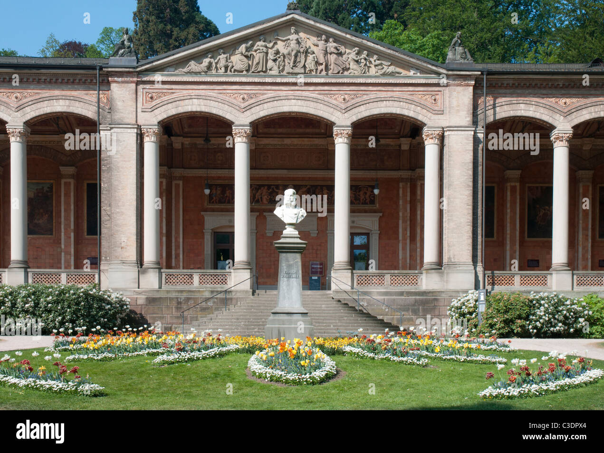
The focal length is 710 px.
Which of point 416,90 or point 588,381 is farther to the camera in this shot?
point 416,90

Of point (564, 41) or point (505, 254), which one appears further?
point (564, 41)

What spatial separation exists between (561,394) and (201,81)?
65.5 ft

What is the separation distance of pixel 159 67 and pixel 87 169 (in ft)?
29.0

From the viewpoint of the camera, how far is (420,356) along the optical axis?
1749 cm

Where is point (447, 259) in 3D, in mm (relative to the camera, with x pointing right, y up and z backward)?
(5917, -1334, -28850)

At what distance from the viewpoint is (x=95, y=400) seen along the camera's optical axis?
43.4 ft

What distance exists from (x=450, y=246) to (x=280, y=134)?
11.2 m

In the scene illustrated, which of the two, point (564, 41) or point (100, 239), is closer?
point (100, 239)

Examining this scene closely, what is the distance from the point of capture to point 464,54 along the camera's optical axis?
96.3 ft

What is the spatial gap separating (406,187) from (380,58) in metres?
8.53

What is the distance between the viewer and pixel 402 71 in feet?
95.6

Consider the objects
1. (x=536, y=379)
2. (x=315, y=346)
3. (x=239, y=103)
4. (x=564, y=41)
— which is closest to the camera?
(x=536, y=379)

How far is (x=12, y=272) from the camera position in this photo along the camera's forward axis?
2843cm

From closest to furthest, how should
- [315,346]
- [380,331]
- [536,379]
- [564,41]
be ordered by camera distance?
[536,379] < [315,346] < [380,331] < [564,41]

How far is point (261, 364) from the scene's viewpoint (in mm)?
15671

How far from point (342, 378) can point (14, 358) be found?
8.11m

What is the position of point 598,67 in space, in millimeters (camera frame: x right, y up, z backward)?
(12563, 6744, -30044)

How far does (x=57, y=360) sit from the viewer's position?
17.4 m

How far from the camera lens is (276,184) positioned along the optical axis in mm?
35624

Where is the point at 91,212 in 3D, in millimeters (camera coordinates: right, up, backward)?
(-10478, 686, -35271)

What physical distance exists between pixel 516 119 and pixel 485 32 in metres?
23.7

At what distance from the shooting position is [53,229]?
3518 centimetres
